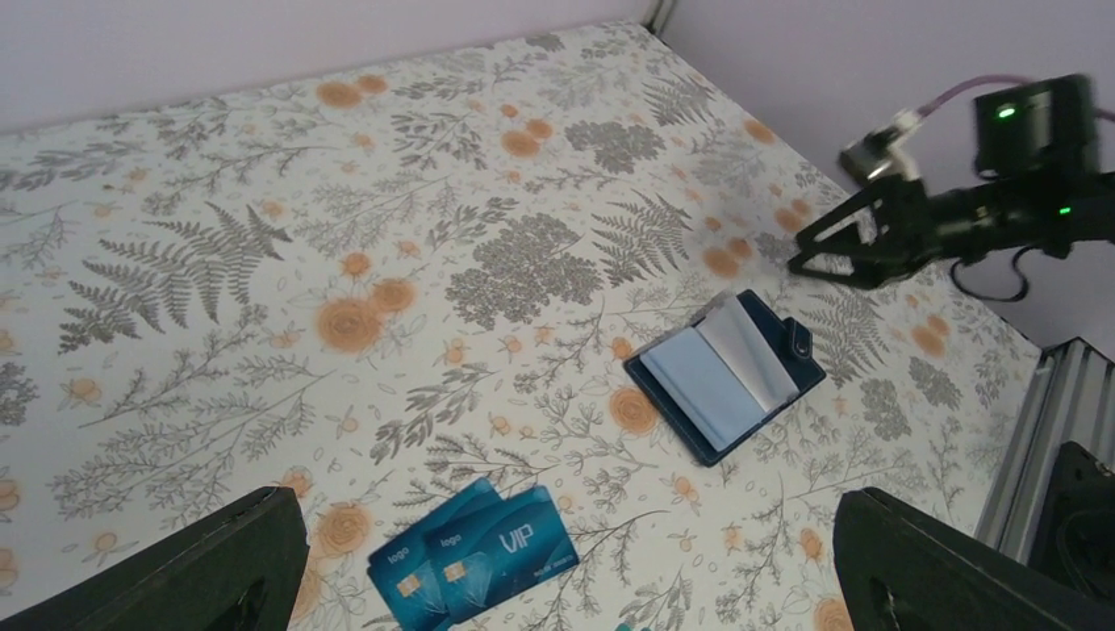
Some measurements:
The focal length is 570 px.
Q: how wide would u say the blue card at (501, 548) is
A rough figure will do. Write numbers in words.
A: five centimetres
Q: Compute the real length of the blue card at (501, 548). A rough figure will do. Write numbers in words.
A: eight centimetres
Q: Distance from the card holder at (788, 335) to the blue card at (501, 548)? A rough figure will do. Write numbers in words.
A: thirty-one centimetres
